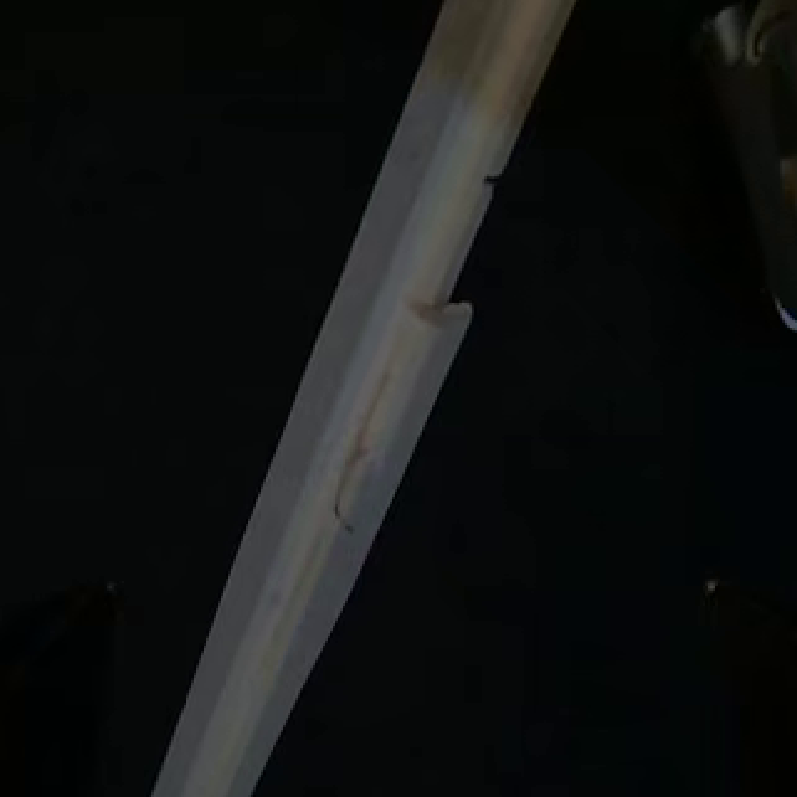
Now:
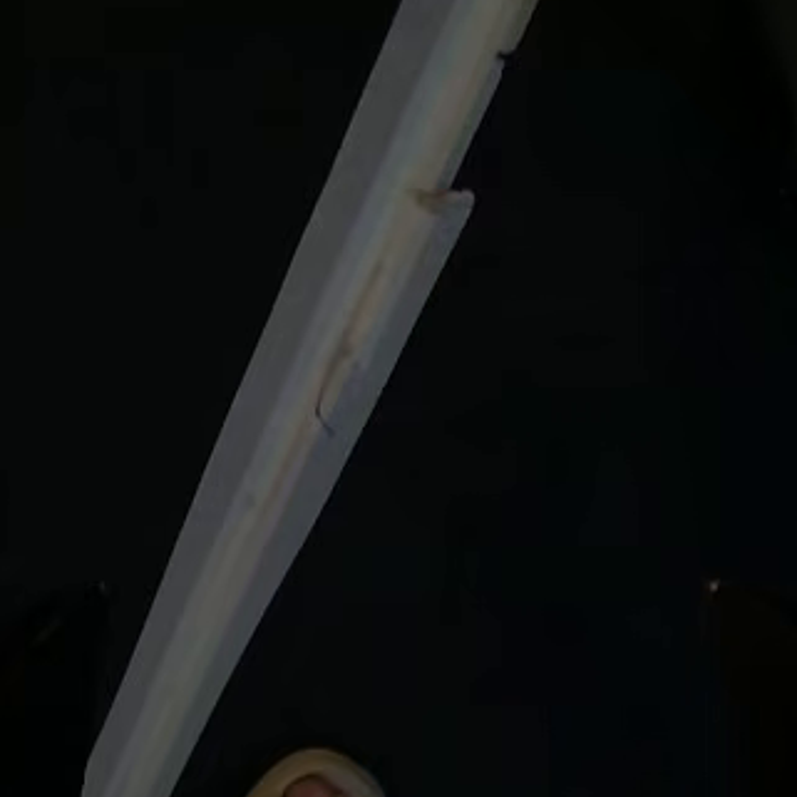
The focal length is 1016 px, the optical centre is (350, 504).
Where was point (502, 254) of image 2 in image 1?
[502, 358]
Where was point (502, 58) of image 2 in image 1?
[491, 181]
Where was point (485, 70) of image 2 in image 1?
[475, 194]
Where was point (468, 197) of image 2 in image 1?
[466, 309]
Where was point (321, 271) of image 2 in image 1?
[332, 382]
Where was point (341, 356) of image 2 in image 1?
[355, 459]
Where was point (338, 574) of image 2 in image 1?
[363, 666]
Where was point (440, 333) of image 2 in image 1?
[448, 434]
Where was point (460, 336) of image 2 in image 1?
[467, 436]
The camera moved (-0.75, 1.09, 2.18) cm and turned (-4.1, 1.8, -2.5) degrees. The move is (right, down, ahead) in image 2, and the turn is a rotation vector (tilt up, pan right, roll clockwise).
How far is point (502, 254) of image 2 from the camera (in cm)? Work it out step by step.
In image 1: (502, 358)
Lens distortion: small
Without the rotation = (502, 358) rotated by (4.1, -1.8, 2.5) degrees = (479, 290)
Parallax in y = 290 - 254 = 36 px
Pixels from centre = 290 - 504 = -214 px
Depth = (focal length × move down - pixels from centre × move ahead) / parallax = (1016 × 1.09 - (-214) × 2.18) / 36 = (1107.44 - (-466.52)) / 36 = 1573.96 / 36 = 43.7 cm
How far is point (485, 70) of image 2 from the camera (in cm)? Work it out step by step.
In image 1: (475, 194)
Lens distortion: small
Without the rotation = (475, 194) rotated by (4.1, -1.8, 2.5) degrees = (461, 119)
Parallax in y = 119 - 70 = 49 px
Pixels from centre = 119 - 504 = -385 px
Depth = (focal length × move down - pixels from centre × move ahead) / parallax = (1016 × 1.09 - (-385) × 2.18) / 49 = (1107.44 - (-839.3)) / 49 = 1946.74 / 49 = 39.7 cm
